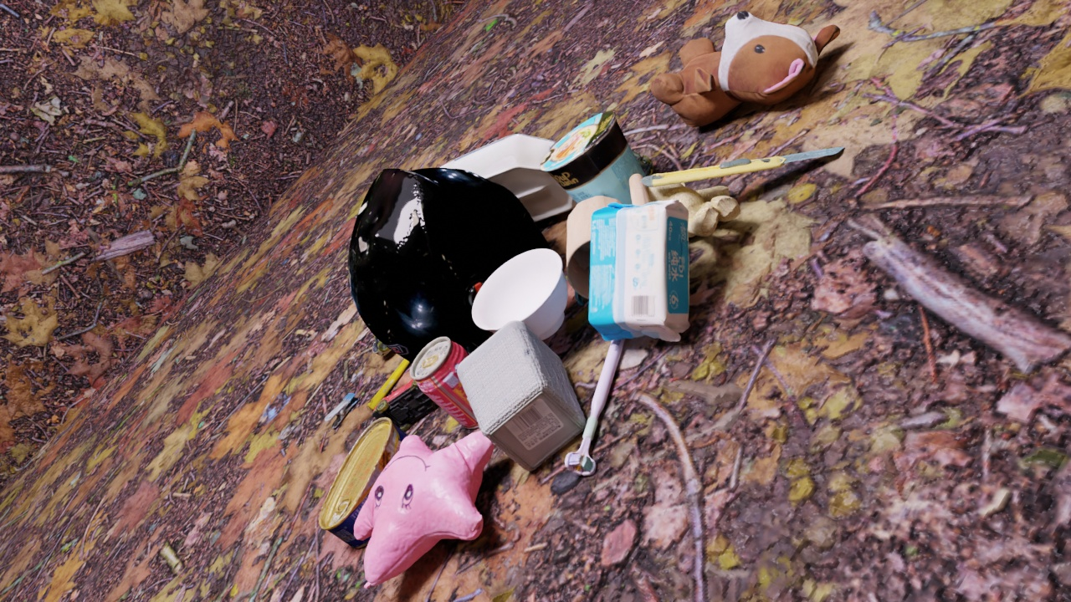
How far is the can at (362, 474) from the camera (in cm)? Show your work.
Edge pixels: (384, 417), (340, 538)
Real span ≈ 15.0 cm
Span in pixels = √((384 − 340)² + (538 − 417)²) = 129 px
Focal length ≈ 770 px
Distance from the camera = focal length × real span / span in pixels = 770 × 15.0 / 129 = 89.5 cm
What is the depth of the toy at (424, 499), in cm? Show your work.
Edge pixels: (404, 437), (403, 572)
Real span ≈ 13.5 cm
Span in pixels = √((404 − 403)² + (572 − 437)²) = 135 px
Distance from the camera = focal length × real span / span in pixels = 770 × 13.5 / 135 = 77.0 cm
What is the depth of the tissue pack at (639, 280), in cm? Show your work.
Edge pixels: (633, 204), (633, 338)
Real span ≈ 13.1 cm
Span in pixels = 338 − 204 = 134 px
Distance from the camera = focal length × real span / span in pixels = 770 × 13.1 / 134 = 75.3 cm
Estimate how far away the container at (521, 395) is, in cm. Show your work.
Edge pixels: (482, 343), (564, 446)
Real span ≈ 13.2 cm
Span in pixels = √((564 − 482)² + (446 − 343)²) = 132 px
Distance from the camera = focal length × real span / span in pixels = 770 × 13.2 / 132 = 77.0 cm
